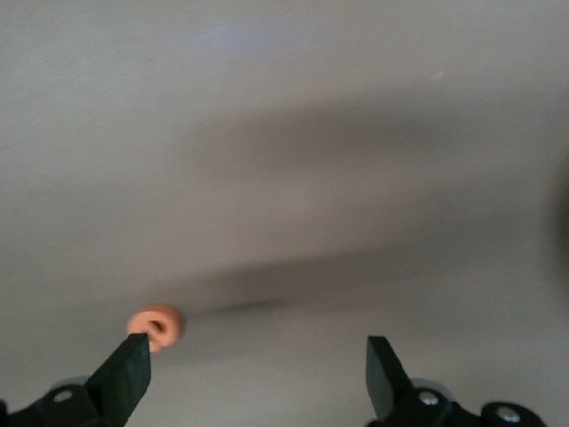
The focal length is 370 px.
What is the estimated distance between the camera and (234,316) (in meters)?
0.212

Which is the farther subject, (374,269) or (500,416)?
(374,269)

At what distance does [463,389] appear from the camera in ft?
0.773

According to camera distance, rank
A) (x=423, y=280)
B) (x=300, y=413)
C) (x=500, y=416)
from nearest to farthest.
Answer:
(x=500, y=416) < (x=423, y=280) < (x=300, y=413)

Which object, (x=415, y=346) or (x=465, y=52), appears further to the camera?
(x=415, y=346)

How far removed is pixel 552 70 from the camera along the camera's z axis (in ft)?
0.584

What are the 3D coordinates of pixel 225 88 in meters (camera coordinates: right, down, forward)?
(-0.028, -0.060, 0.175)

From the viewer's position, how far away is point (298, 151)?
0.185m

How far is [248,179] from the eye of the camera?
189 mm

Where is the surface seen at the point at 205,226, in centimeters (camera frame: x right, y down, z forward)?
(-4.2, 0.7, 19.5)

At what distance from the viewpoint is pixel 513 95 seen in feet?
0.593

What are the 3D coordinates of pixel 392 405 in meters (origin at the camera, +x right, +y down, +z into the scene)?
(0.033, 0.059, 0.113)

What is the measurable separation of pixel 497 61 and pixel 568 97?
0.043 m

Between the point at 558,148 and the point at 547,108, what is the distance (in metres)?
0.023

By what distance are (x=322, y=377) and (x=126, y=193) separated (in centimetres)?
15.8

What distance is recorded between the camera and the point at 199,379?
0.225 metres

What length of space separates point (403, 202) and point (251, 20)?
11.7 cm

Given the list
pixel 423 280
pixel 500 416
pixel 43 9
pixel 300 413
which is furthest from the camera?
pixel 300 413

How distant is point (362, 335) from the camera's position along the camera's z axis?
219 mm

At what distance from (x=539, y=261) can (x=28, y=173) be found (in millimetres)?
281

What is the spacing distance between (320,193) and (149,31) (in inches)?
4.38

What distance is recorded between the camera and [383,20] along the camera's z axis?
0.553 ft

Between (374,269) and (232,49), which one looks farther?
(374,269)
